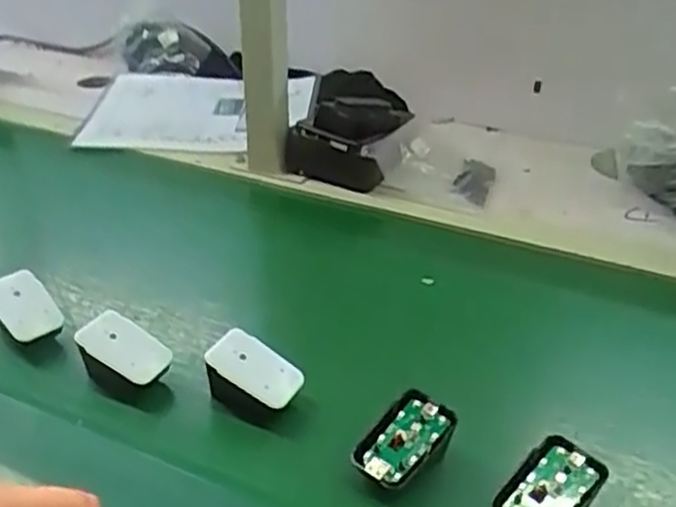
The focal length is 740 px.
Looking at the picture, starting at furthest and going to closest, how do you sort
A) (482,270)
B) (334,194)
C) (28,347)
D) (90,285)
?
(90,285) > (334,194) > (482,270) > (28,347)

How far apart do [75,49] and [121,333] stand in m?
0.63

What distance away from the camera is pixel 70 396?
0.54 m

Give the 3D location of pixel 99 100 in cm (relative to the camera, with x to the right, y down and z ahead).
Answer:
(-32.4, -20.8, 98.4)

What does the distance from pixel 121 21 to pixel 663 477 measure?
853mm

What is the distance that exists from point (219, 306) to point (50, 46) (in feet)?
1.59

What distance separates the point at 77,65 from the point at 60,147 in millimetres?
159

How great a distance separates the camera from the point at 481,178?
80.4 cm

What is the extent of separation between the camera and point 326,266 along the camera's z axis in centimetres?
78.6

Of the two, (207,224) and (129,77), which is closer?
(207,224)

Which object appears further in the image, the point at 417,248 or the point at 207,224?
the point at 207,224

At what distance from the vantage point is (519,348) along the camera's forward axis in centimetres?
73.5

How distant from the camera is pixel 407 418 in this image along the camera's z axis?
49.1cm

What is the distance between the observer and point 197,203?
0.85m

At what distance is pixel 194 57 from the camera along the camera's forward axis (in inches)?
37.34

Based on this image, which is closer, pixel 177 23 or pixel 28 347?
pixel 28 347

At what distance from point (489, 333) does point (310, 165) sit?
25.6 cm

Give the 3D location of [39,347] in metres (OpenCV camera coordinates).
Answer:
(-0.240, 0.076, 0.580)

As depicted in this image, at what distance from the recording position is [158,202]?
880mm

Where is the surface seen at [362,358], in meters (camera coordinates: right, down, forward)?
(0.027, 0.114, 0.800)

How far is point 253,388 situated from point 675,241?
437 mm

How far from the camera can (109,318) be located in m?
0.54

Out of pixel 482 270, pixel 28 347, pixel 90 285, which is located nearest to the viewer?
pixel 28 347
